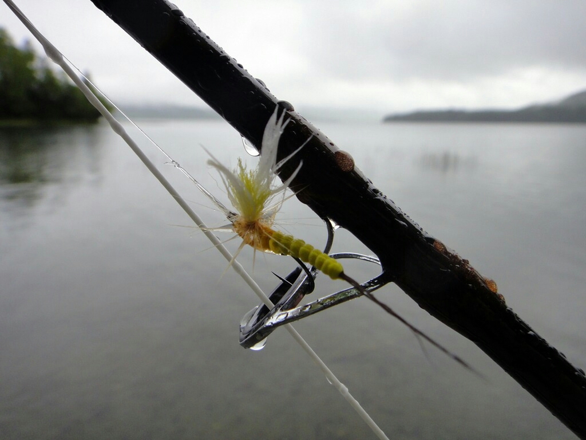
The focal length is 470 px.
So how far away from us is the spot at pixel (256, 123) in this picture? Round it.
About 0.05 m

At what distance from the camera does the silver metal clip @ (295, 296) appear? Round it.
About 0.06 m

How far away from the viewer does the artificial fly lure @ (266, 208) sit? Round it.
About 0.06 m

